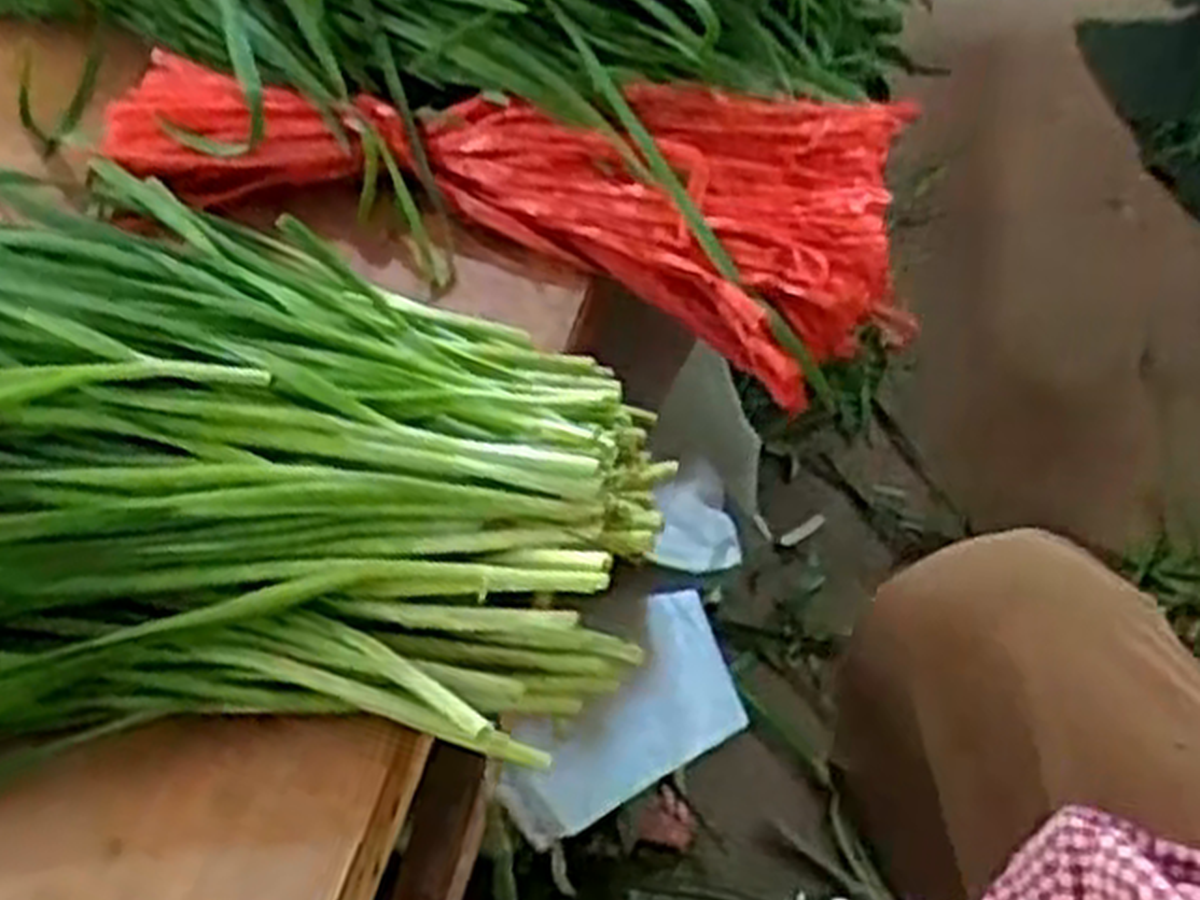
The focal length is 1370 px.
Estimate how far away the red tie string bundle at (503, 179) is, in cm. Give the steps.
Endpoints: (102, 153), (888, 209)
True size ≈ 33.4 cm
Size in the image = √((888 - 102)² + (209 - 153)²) = 788 px
Distance = focal length · true size / size in the image = 1370 · 33.4 / 788 = 58.1 cm
